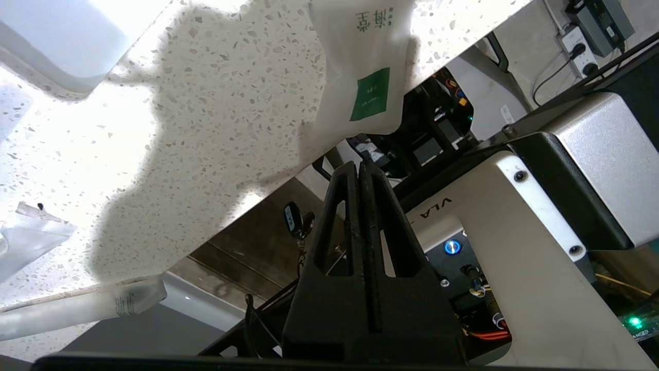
spatial distance the surface at (x=317, y=22) to the surface at (x=80, y=90): 0.15m
depth to the surface at (x=80, y=90): 0.20m
distance from camera to the surface at (x=162, y=237): 0.28m
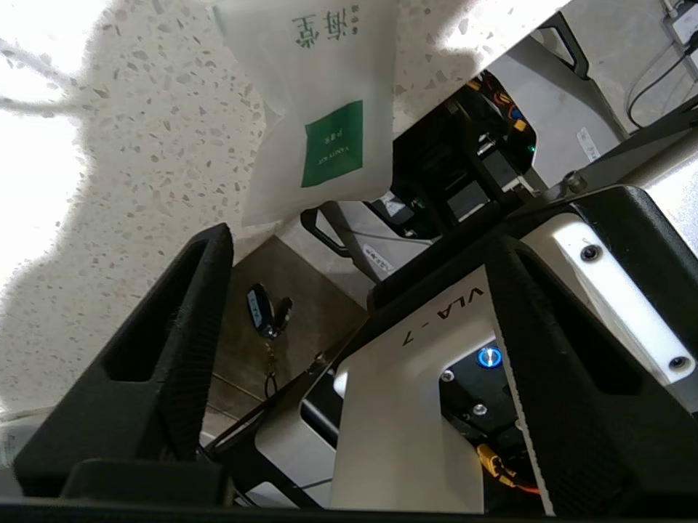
spatial distance the surface at (x=1, y=96) to the surface at (x=464, y=402): 0.33m
depth to the surface at (x=1, y=96): 0.17m
distance from camera to the surface at (x=286, y=76): 0.15m
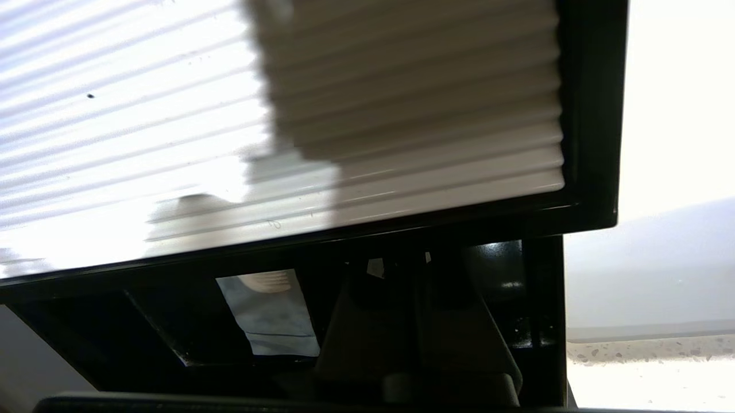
spatial distance the surface at (x=163, y=341) to the surface at (x=530, y=215): 0.21m
depth to the surface at (x=478, y=164): 0.08m
distance from camera to the surface at (x=530, y=215): 0.08m
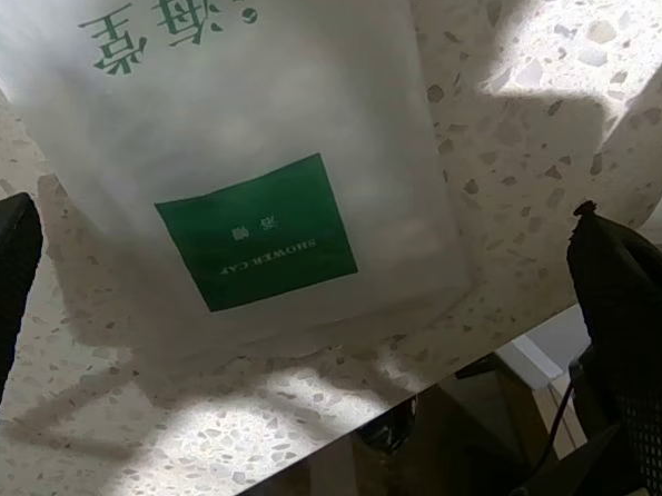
spatial distance the surface at (x=325, y=356) to the surface at (x=256, y=406): 0.02m
depth to the surface at (x=325, y=356): 0.17m
distance from camera to the surface at (x=108, y=241): 0.13m
